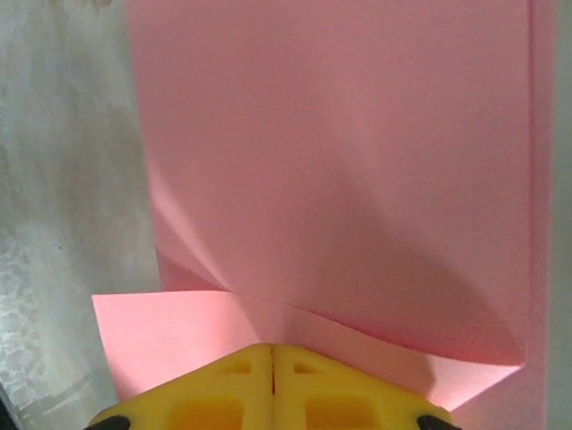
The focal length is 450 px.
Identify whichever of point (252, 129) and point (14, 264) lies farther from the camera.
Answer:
point (14, 264)
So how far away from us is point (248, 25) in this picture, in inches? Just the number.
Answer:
3.4
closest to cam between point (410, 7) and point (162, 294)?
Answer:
point (410, 7)
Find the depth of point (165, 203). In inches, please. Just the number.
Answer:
4.7
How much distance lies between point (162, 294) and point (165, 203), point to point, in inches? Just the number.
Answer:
1.0
